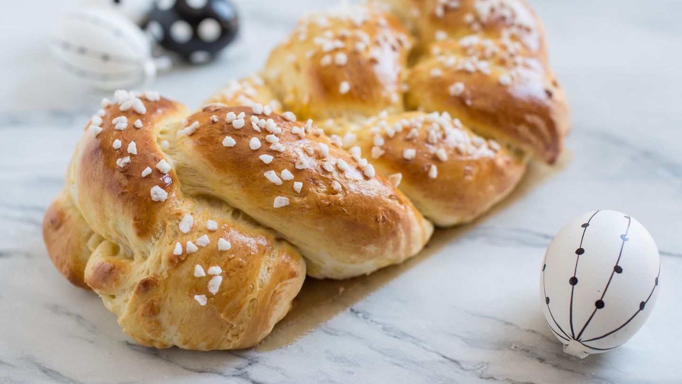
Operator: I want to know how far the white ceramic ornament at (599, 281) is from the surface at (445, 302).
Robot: 7.4 cm.
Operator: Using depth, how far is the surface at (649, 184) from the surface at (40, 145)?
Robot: 31.2 cm.
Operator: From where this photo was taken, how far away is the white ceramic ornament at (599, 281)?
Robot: 36.4 cm.
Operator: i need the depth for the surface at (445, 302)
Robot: 41.4 cm.
